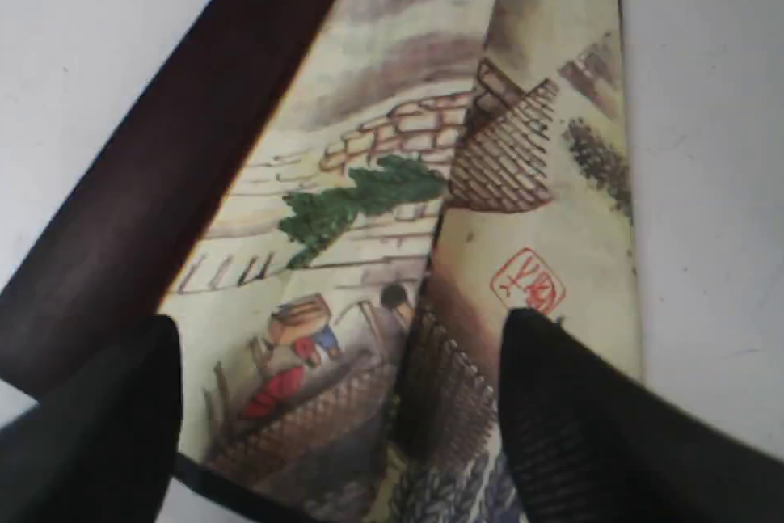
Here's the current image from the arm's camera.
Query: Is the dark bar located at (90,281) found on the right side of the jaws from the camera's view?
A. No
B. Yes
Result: A. No
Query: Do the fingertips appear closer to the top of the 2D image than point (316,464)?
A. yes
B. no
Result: A. yes
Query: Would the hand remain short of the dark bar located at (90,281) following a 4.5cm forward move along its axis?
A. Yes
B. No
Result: B. No
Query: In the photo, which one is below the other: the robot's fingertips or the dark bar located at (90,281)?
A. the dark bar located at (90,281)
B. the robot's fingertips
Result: B. the robot's fingertips
